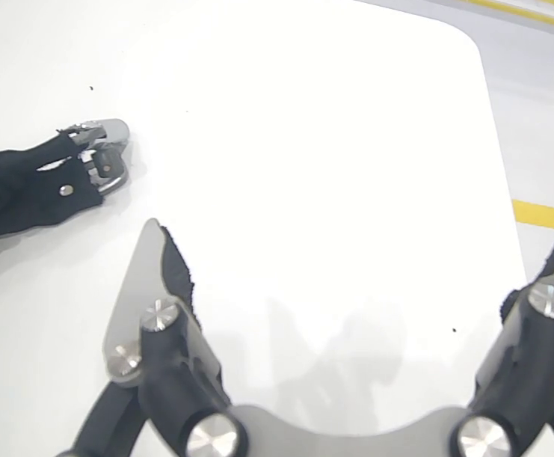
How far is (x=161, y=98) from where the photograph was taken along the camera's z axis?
12.03 inches

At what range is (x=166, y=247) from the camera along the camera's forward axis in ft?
0.36

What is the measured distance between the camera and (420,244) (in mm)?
242

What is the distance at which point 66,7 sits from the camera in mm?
361

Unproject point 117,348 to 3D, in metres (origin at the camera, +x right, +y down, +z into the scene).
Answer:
(-0.036, 0.028, 0.093)

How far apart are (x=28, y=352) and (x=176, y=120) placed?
17.6 cm

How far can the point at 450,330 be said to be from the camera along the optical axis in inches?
8.36

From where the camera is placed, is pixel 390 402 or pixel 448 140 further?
pixel 448 140

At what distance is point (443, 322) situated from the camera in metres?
0.21

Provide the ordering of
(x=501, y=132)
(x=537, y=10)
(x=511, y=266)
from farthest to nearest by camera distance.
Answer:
(x=537, y=10) → (x=501, y=132) → (x=511, y=266)

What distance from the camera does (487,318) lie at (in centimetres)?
21.5

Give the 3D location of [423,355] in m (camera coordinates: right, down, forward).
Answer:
(0.087, 0.077, 0.206)

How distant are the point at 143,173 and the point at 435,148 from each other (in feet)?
0.75

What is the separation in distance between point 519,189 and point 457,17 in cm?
120.8

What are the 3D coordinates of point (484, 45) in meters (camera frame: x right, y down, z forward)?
(1.086, -0.974, 1.656)

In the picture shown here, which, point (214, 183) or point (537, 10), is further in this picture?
point (537, 10)

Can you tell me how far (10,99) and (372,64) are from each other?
0.30 meters

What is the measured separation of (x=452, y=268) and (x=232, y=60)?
26.3 centimetres

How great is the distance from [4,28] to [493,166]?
45.2 cm

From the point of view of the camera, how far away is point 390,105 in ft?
1.02

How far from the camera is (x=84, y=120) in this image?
291 millimetres

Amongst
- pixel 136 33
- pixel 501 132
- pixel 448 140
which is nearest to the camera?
pixel 448 140

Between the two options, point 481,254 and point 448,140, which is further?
point 448,140
